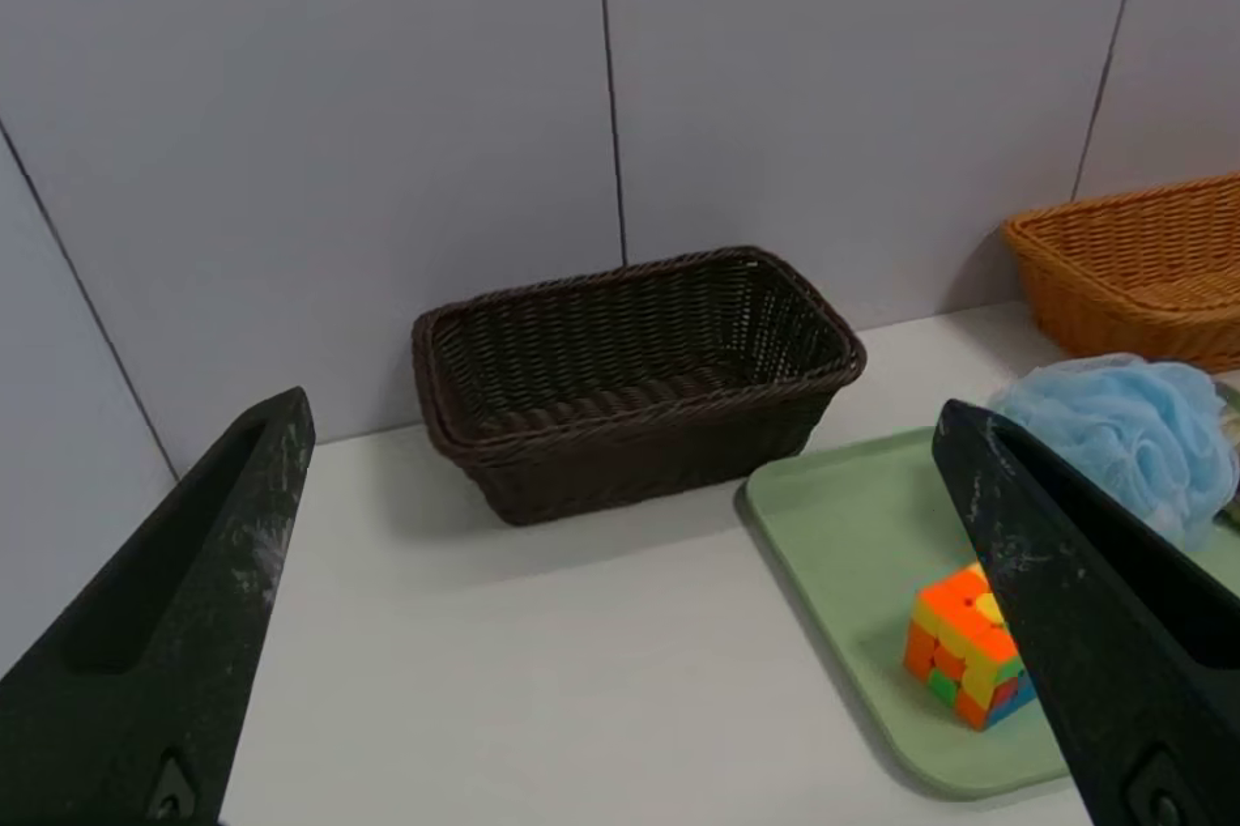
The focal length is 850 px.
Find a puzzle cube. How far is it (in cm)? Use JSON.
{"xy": [961, 650], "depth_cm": 42.4}
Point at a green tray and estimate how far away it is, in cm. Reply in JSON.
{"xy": [851, 510], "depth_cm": 57.6}
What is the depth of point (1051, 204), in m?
0.728
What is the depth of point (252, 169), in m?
0.586
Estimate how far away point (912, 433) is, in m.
0.618
